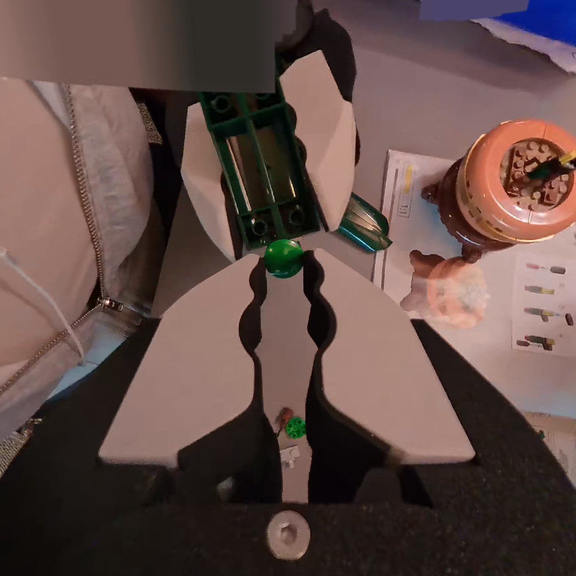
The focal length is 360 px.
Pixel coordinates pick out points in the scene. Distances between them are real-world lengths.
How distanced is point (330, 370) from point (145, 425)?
0.04 meters

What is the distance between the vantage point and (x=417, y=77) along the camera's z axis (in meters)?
0.31

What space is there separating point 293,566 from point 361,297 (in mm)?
68

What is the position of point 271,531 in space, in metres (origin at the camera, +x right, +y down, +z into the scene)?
(-0.002, 0.034, 0.051)

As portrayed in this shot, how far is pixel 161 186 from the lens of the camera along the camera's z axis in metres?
0.33

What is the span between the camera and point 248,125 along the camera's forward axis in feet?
0.46

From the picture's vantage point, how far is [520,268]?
29.6 cm

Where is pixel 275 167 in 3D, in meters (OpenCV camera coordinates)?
(-0.005, -0.050, 0.148)

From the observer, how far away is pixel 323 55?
167 millimetres

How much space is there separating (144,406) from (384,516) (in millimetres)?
48

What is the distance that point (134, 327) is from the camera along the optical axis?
30.5cm

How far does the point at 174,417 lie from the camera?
2.74 inches

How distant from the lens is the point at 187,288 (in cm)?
29.4

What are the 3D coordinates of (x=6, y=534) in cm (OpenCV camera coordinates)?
(-4.1, 3.6, 5.3)

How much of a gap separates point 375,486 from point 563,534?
0.089 ft

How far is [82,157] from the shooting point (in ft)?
0.69
